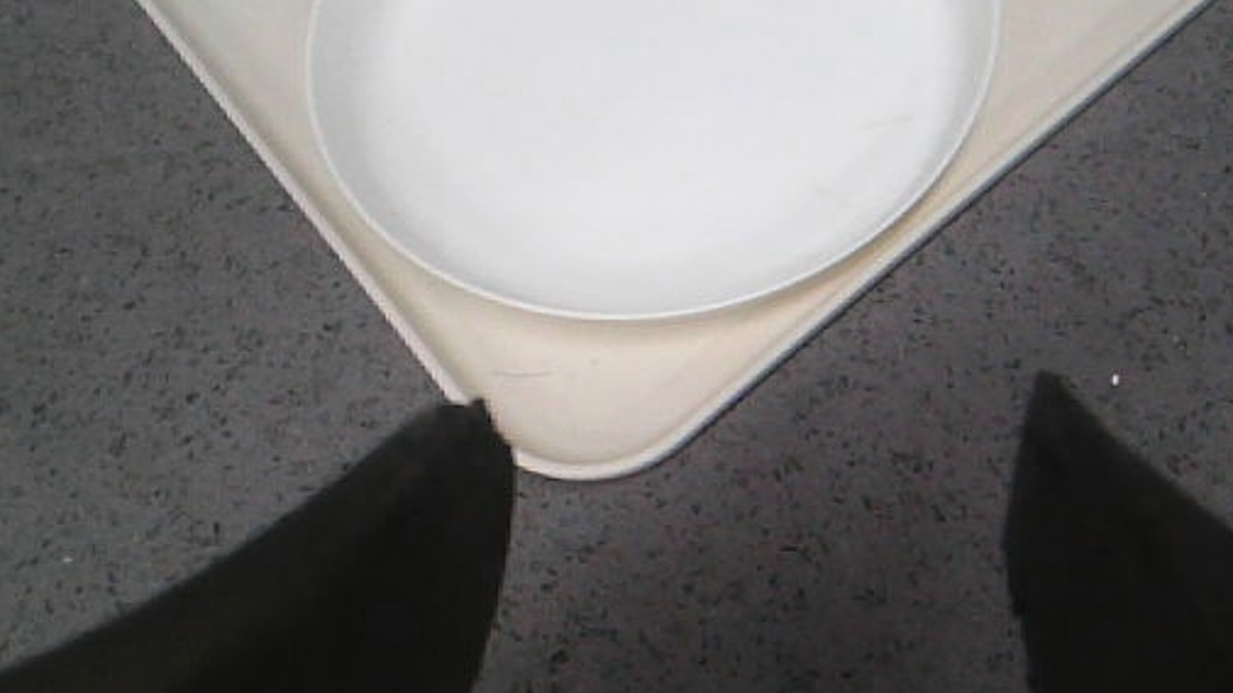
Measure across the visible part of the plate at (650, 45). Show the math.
True size ~ 18.3 cm
Edges: (308, 41), (994, 41)
Size in the image = 994 - 308 = 686 px
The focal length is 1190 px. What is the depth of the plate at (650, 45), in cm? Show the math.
Distance from the camera = focal length * true size / size in the image = 1190 * 18.3 / 686 = 31.7 cm
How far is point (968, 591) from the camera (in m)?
0.261
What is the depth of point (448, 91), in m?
0.336
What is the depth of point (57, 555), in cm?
28.1
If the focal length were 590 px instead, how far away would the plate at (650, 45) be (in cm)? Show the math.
Distance from the camera = focal length * true size / size in the image = 590 * 18.3 / 686 = 15.7 cm
